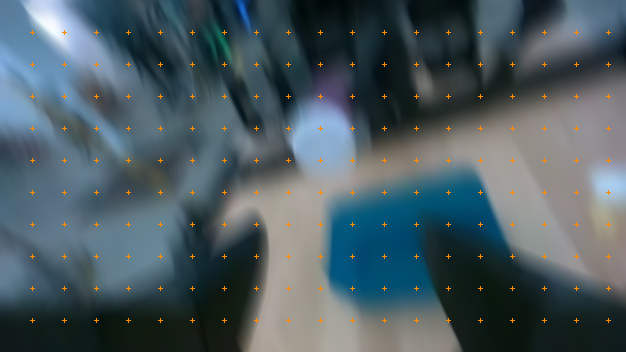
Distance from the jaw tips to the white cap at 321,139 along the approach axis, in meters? Roughly 0.032 metres ahead of the tips.
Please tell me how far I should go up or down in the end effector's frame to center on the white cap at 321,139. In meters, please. Nudge it 0.026 metres up.
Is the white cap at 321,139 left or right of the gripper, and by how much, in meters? Approximately 0.008 metres left.
